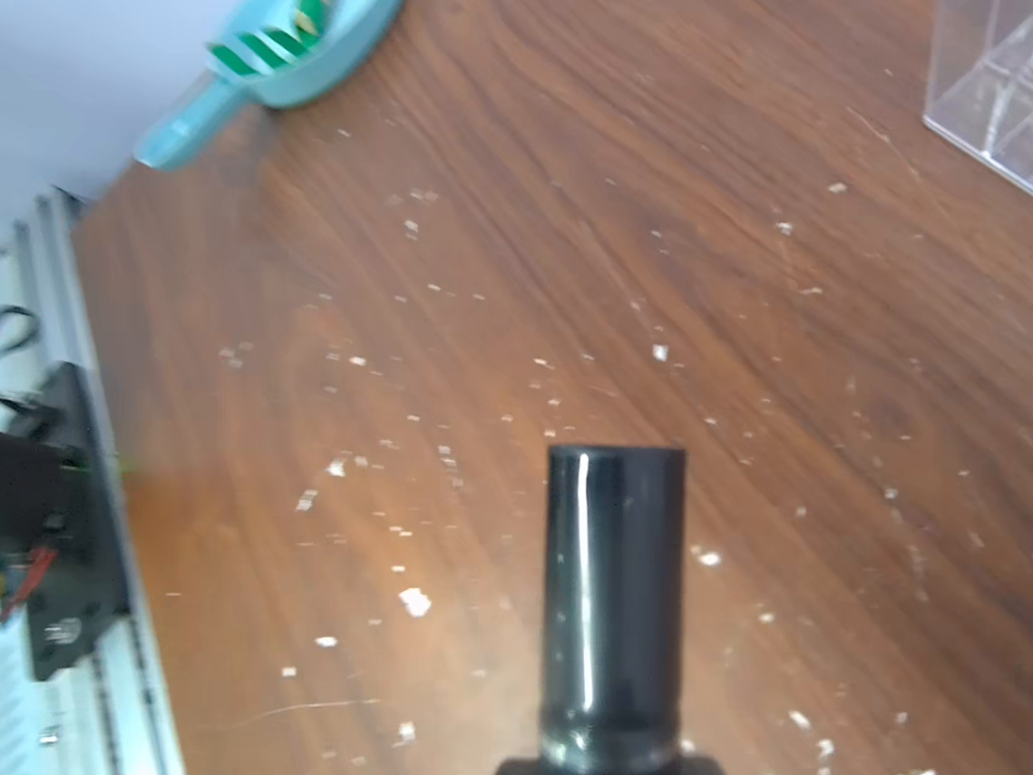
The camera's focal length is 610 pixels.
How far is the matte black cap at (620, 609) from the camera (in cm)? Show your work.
Actual size ≈ 2.0 cm
Opposite edges: (545, 607), (680, 612)
Size in the image = √((680 - 545)² + (612 - 607)²) = 135 px
Distance = focal length · actual size / size in the image = 610 · 2.0 / 135 = 9.0 cm
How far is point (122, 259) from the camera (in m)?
0.447
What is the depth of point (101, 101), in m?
0.495
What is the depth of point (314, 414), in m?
0.323
